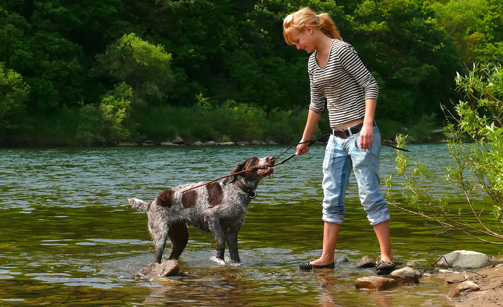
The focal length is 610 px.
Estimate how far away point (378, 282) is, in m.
5.820
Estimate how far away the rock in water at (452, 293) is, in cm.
531.2
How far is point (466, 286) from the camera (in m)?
5.398
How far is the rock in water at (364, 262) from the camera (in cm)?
682.4
